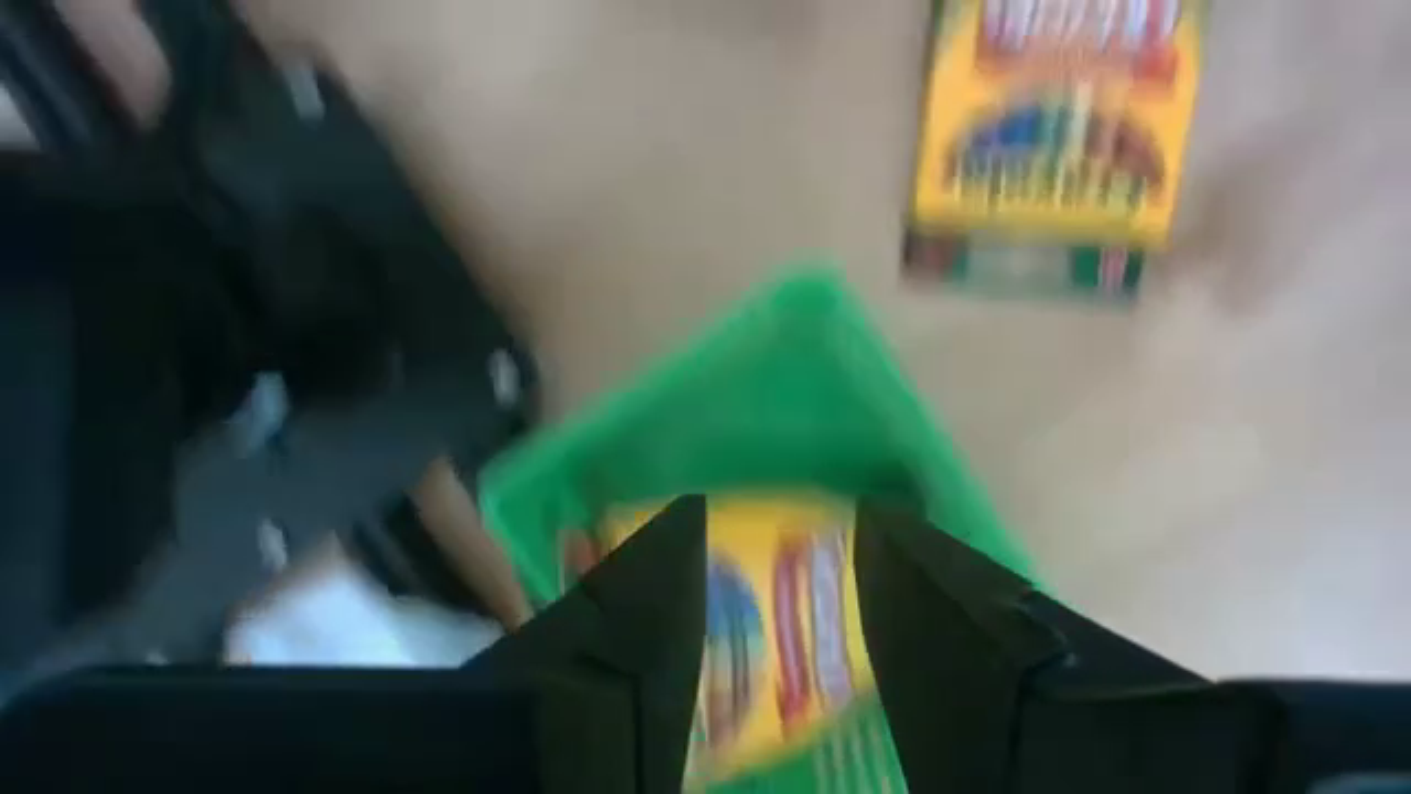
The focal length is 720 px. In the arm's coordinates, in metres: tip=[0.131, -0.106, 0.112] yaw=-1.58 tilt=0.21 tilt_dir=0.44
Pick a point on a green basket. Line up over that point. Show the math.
Green basket: at (781, 406)
Where the gripper would land: (780, 407)
Error right in the image ~ 0.000 m
Error up in the image ~ 0.000 m
Image right, in the arm's axes = (cos(yaw), sin(yaw)) = (cos(-1.58), sin(-1.58)) = (-0.009, -1.000)
Image up, in the arm's axes = (-sin(yaw), cos(yaw)) = (1.000, -0.009)
Move = error right * image right + error up * image up = 0.000 * (-0.009, -1.000) + 0.000 * (1.000, -0.009) = (0.000, 0.000) m
Goal = tip + move = (0.131, -0.106) + (0.000, 0.000) = (0.131, -0.106) m
Length of the move = sqrt(0.000**2 + 0.000**2) = 0.000 m
Lined up to begin with (within 0.02 m)? 0.000 < 0.02, so yes
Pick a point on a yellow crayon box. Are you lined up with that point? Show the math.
Yellow crayon box: at (1061, 89)
Where the gripper would land: (780, 407)
Error right in the image ~ 0.077 m
Error up in the image ~ 0.091 m
Image right, in the arm's axes = (cos(yaw), sin(yaw)) = (cos(-1.58), sin(-1.58)) = (-0.009, -1.000)
Image up, in the arm's axes = (-sin(yaw), cos(yaw)) = (1.000, -0.009)
Move = error right * image right + error up * image up = 0.077 * (-0.009, -1.000) + 0.091 * (1.000, -0.009) = (0.090, -0.078) m
Goal = tip + move = (0.131, -0.106) + (0.090, -0.078) = (0.221, -0.184) m
Length of the move = sqrt(0.090**2 + (-0.078)**2) = 0.119 m
Lined up (within 0.02 m)? 0.119 >= 0.02, so no
